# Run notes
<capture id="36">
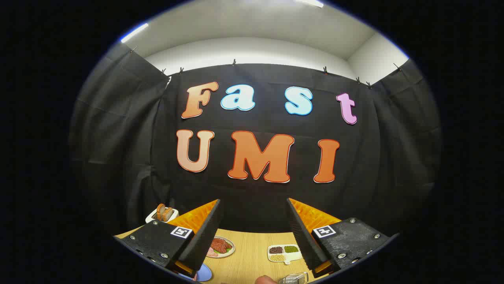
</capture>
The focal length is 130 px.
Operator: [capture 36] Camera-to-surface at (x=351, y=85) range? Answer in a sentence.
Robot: The depth of the surface at (x=351, y=85) is 72.7 cm.
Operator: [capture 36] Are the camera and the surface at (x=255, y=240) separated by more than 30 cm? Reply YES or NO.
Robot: YES
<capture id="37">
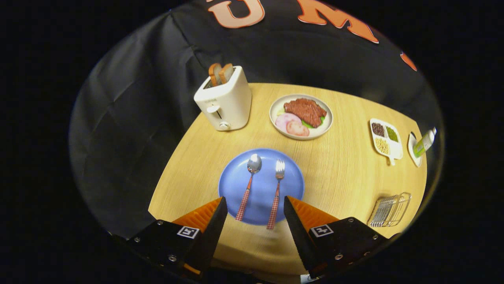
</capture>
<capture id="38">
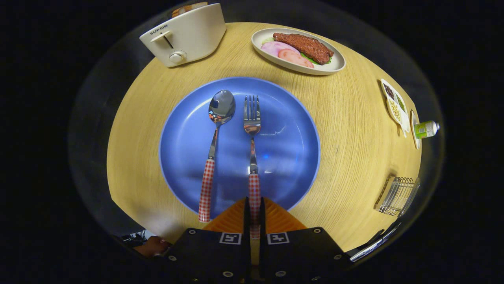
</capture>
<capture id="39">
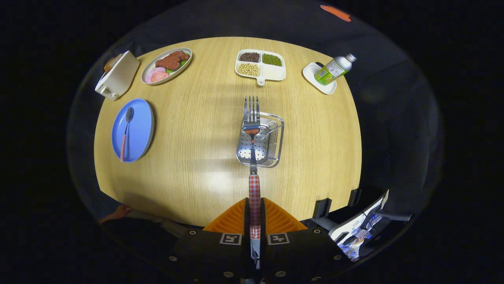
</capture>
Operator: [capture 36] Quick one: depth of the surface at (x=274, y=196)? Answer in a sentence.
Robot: In camera coordinates, the surface at (x=274, y=196) has a depth of 71.2 cm.
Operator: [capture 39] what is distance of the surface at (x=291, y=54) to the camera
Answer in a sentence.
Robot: In camera coordinates, the surface at (x=291, y=54) has a depth of 35.6 cm.
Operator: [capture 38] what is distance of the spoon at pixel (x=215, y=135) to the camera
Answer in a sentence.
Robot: Measured from the camera, the spoon at pixel (x=215, y=135) is 16.2 cm away.
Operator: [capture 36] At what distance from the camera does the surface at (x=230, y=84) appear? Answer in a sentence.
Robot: The distance from the camera to the surface at (x=230, y=84) is 81.0 cm.
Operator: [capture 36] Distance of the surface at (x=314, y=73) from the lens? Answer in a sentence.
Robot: The camera's distance to the surface at (x=314, y=73) comes out to 76.6 cm.
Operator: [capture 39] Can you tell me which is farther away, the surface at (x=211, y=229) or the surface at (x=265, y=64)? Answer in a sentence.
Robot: Seen from the camera, of the surface at (x=211, y=229) and the surface at (x=265, y=64) the further one is the surface at (x=265, y=64).
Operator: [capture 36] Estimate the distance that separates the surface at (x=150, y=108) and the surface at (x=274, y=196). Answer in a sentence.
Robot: The distance from the surface at (x=150, y=108) to the surface at (x=274, y=196) is 119.8 cm.
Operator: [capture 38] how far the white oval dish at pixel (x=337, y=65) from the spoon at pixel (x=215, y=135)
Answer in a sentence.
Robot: Measured in 3D, the distance from the white oval dish at pixel (x=337, y=65) to the spoon at pixel (x=215, y=135) is 28.8 cm.
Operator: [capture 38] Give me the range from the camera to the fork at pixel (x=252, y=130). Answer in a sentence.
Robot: The fork at pixel (x=252, y=130) is at a depth of 15.8 cm.
